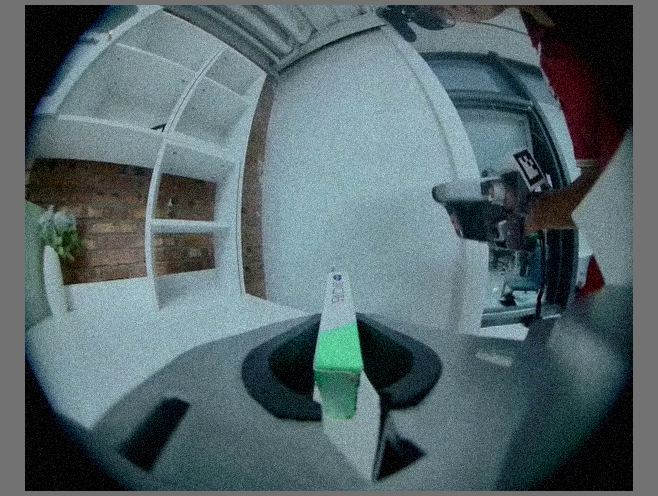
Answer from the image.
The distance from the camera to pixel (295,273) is 75.9 cm.
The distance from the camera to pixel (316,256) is 69.0 cm.
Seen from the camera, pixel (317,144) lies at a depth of 66.7 cm.
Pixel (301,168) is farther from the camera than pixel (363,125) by 16.6 cm.
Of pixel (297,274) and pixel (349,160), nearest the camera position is pixel (349,160).
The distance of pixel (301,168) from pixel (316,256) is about 48.9 cm.
